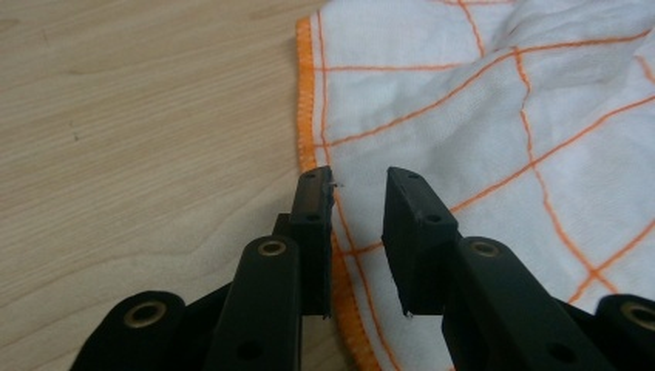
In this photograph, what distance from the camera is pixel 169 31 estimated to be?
0.172 meters

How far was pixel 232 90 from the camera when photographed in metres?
0.154

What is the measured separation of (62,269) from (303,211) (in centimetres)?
9.5

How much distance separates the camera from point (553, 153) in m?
0.142

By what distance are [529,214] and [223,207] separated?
0.118m

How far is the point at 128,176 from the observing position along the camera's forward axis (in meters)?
0.133

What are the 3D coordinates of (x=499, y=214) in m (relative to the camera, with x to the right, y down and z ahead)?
(0.066, 0.011, 0.129)

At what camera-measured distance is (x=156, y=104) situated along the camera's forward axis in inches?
5.89

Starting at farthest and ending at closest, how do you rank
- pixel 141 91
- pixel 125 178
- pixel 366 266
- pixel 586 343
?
pixel 141 91
pixel 125 178
pixel 366 266
pixel 586 343

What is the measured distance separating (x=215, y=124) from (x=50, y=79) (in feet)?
0.278

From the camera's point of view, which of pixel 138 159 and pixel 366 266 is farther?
pixel 138 159

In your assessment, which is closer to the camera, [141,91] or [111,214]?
[111,214]

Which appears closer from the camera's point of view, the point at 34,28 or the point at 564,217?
the point at 564,217

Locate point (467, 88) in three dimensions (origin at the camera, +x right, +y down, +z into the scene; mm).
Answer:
(64, -45, 153)

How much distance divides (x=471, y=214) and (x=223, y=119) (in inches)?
4.33

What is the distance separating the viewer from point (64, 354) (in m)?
0.104

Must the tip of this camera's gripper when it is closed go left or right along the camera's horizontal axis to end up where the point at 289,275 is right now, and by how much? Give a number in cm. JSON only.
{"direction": "left", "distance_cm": 1.7}

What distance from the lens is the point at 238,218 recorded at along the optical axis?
0.126m

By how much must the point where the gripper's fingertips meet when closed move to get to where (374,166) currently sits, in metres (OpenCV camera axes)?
(0.010, -0.015, 0.024)

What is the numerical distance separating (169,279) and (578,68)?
203 mm

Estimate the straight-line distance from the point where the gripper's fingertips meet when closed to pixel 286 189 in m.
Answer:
0.032

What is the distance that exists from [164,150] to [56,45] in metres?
0.091

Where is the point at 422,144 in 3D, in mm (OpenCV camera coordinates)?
(40, -18, 143)

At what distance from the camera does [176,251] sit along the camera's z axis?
4.71 inches

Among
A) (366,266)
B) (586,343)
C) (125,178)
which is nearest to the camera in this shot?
(586,343)

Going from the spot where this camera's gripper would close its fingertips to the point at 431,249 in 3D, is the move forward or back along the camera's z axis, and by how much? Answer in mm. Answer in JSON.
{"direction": "back", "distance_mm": 39}

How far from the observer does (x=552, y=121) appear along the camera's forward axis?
0.149m
